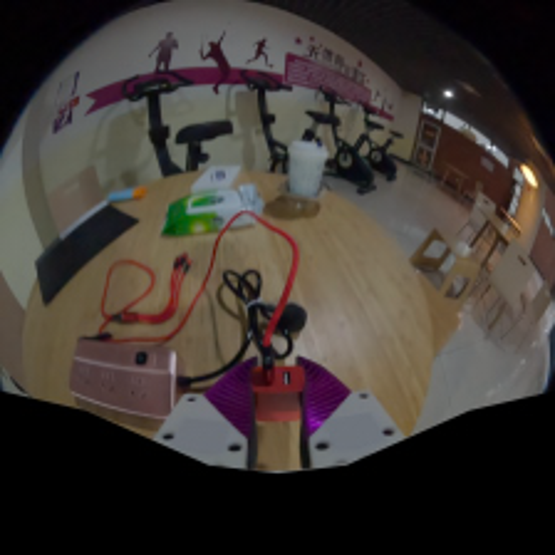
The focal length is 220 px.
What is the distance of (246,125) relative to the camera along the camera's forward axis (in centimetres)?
192.1

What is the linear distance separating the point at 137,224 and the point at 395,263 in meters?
0.57

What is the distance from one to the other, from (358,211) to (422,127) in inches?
289.67

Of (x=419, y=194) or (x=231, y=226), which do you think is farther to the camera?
(x=419, y=194)

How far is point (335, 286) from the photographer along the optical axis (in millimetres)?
333

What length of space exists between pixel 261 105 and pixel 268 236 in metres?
1.95

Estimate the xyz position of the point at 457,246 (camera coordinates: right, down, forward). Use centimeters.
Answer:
(132.5, -22.3, 116.8)

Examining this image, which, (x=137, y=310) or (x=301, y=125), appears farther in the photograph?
(x=301, y=125)

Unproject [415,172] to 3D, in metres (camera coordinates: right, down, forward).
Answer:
(3.955, -3.013, 4.753)

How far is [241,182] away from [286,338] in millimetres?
506

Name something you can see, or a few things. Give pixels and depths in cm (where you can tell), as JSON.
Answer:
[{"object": "round wooden table", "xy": [348, 286], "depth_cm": 33.5}, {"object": "red cable", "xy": [206, 276]}, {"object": "white jug", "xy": [305, 167], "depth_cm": 41.2}]

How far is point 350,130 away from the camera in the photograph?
318.8 cm

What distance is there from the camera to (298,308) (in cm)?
25.6

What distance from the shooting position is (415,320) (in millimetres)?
294

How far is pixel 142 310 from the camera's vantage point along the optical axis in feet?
0.88

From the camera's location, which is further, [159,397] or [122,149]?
[122,149]

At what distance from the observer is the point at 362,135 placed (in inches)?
91.94

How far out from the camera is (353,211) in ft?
1.71
